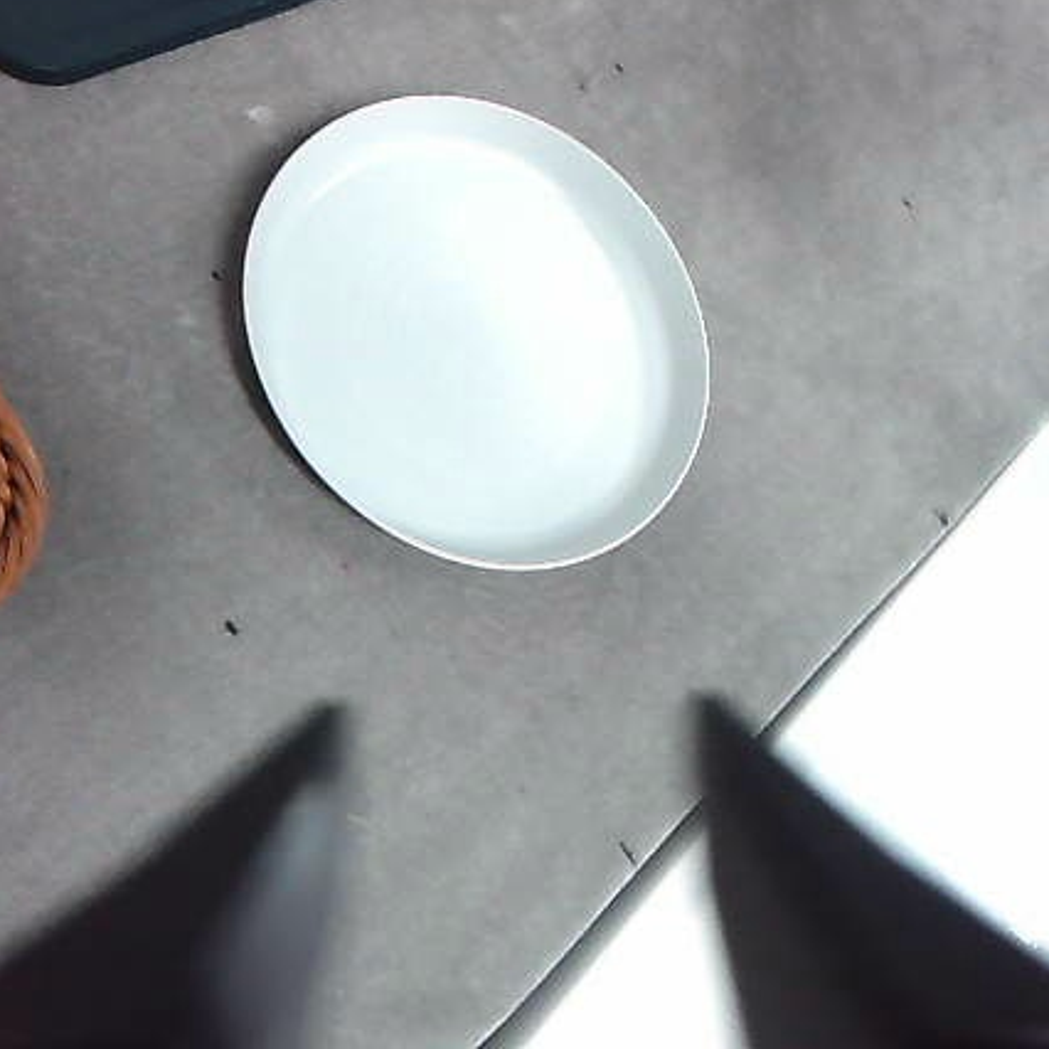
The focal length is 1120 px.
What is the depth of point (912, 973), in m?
0.071
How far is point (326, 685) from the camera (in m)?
0.365
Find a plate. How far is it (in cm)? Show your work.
Location: (311, 237)
Edge pixels: (293, 152), (655, 514)
Span in the image = sqrt((655 - 293)**2 + (514 - 152)**2) = 512 px
Physical span ~ 18.8 cm
Depth = focal length * physical span / span in the image = 1120 * 18.8 / 512 = 41.1 cm
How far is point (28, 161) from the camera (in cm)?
37.2
